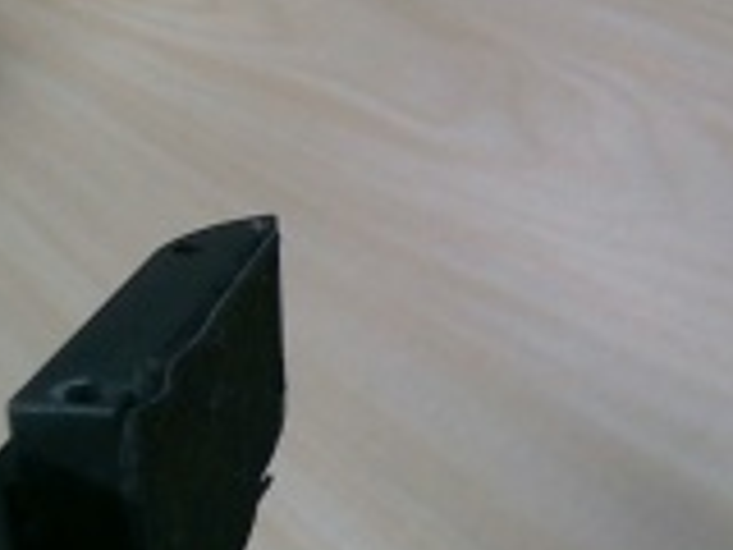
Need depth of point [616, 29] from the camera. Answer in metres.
~0.239 m.
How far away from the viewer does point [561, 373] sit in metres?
~0.194 m.
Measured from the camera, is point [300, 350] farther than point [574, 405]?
Yes.
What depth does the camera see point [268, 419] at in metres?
~0.094 m.
